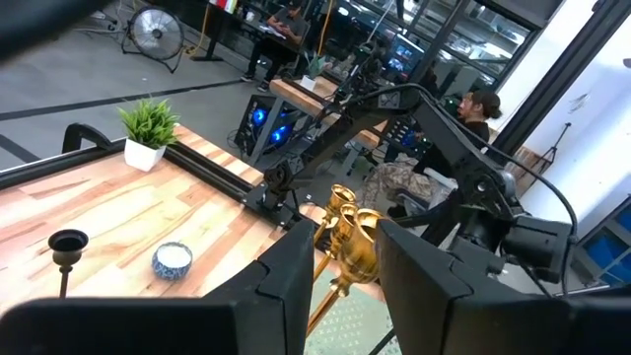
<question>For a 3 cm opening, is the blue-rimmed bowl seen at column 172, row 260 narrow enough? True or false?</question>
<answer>False</answer>
